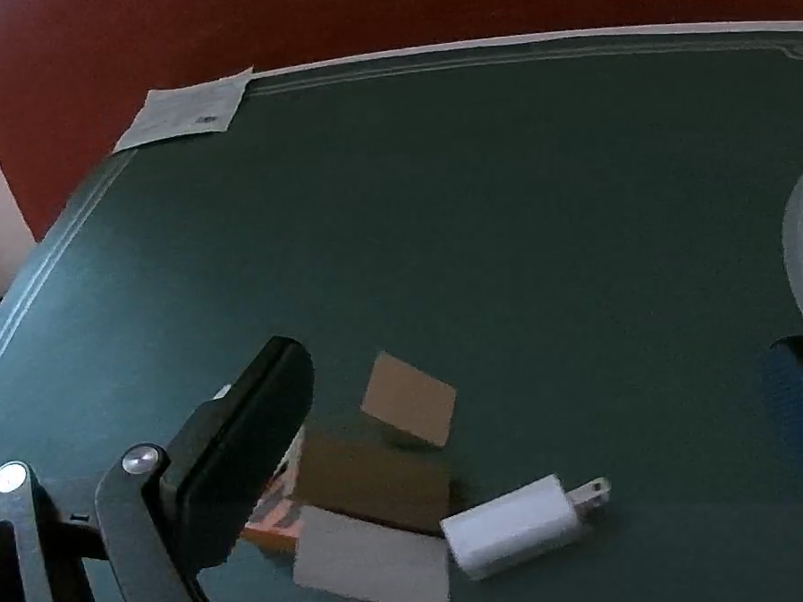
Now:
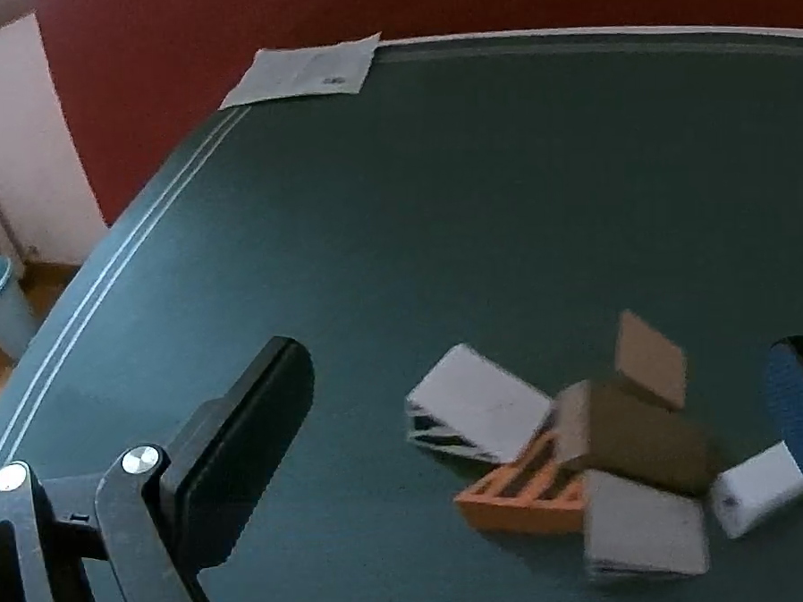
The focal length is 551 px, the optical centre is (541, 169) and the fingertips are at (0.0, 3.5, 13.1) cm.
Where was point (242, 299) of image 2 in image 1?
[113, 339]
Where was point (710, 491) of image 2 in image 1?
[445, 531]
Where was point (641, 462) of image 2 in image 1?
[360, 501]
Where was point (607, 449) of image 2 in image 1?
[317, 488]
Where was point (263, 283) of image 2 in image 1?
[130, 323]
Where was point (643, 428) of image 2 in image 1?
[368, 468]
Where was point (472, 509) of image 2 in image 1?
[250, 534]
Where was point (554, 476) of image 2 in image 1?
[288, 509]
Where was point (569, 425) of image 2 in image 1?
[292, 465]
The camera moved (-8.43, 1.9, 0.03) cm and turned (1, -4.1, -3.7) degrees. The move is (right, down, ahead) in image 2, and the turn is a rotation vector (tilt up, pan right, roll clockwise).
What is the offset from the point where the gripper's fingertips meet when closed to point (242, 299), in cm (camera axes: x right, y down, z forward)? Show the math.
In image 1: (113, 339)
Lens distortion: too large to triangulate
Depth ≈ 25.3 cm
Right of the camera ≈ -15.7 cm
Down from the camera ≈ 6.8 cm
From the fingertips = (right, down, depth) − fingertips = (-15.7, 6.8, 25.3) − (0.0, 3.5, 13.1) = (-15.7, 3.3, 12.2) cm
Is that point where the fingertips would close? no
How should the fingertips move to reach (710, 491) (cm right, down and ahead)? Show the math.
In image 1: (445, 531)
Lens distortion: too large to triangulate
Depth ≈ 15.5 cm
Right of the camera ≈ 5.6 cm
Down from the camera ≈ 10.7 cm
From the fingertips = (right, down, depth) − fingertips = (5.6, 10.7, 15.5) − (0.0, 3.5, 13.1) = (5.6, 7.2, 2.4) cm
Is that point where the fingertips would close? no
